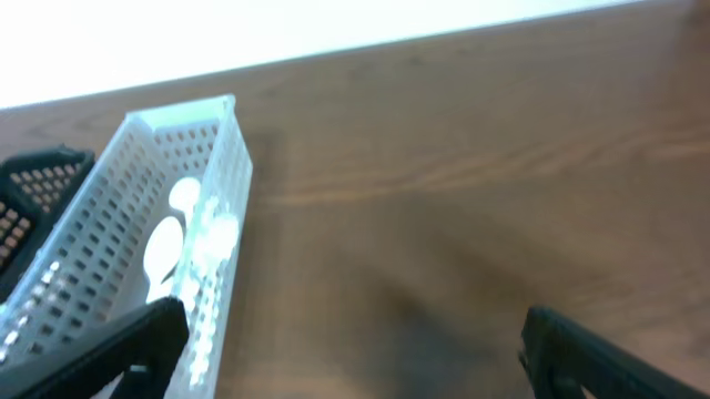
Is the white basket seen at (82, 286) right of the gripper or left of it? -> left
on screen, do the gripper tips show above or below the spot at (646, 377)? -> above
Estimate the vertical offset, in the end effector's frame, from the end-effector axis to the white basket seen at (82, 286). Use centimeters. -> down by 11.6 cm
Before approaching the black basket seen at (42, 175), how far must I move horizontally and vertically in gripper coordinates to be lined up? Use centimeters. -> left by 32.3 cm, down by 6.1 cm
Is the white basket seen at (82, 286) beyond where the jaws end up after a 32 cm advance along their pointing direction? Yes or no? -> no
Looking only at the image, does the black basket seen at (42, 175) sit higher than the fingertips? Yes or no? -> yes
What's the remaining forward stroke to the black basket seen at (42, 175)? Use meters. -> about 0.272 m
